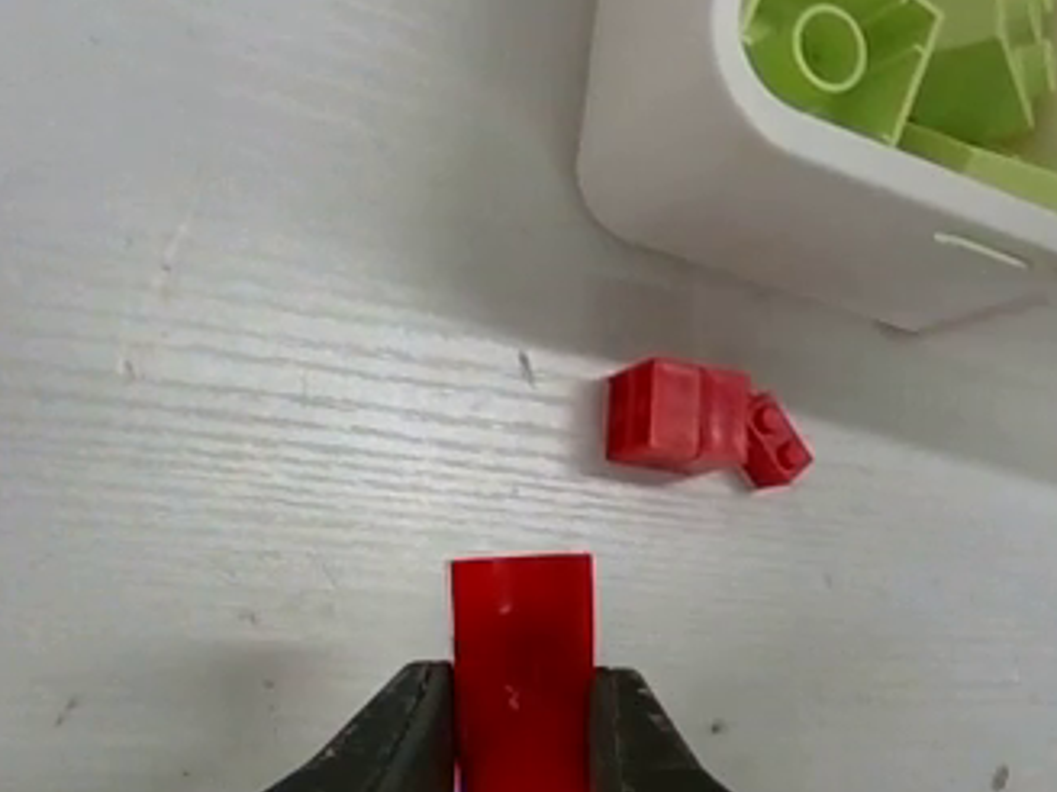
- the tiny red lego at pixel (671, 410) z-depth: 21 cm
